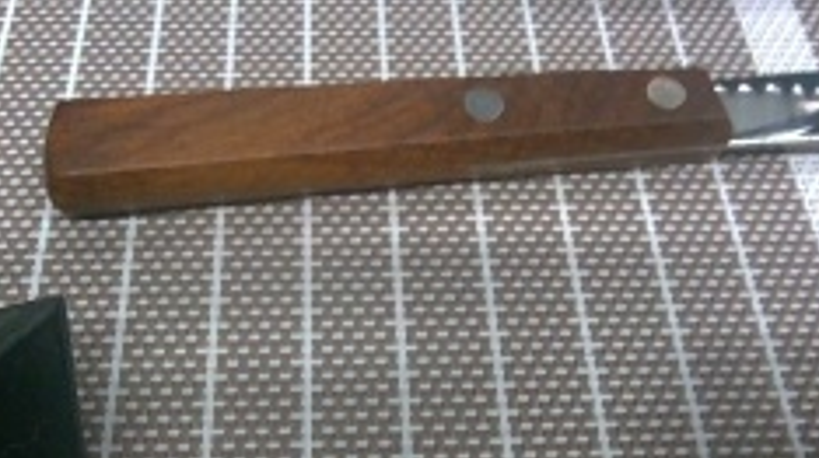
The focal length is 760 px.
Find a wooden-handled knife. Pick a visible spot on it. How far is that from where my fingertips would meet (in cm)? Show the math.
Where the fingertips would meet: at (446, 355), depth: about 11.4 cm
Wooden-handled knife: at (162, 152), depth: about 10.4 cm
Ahead = object depth - fingertip depth = 10.4 - 11.4 = -1.0 cm
Right of the fingertips: about -4.0 cm
Down from the fingertips: about -2.8 cm
Total distance = sqrt(ahead^2 + right^2 + down^2) = sqrt((-1.0)^2 + (-4.0)^2 + (-2.8)^2) = 5.0 cm
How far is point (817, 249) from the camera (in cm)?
11.3
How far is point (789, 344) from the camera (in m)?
0.106
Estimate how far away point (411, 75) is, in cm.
12.7
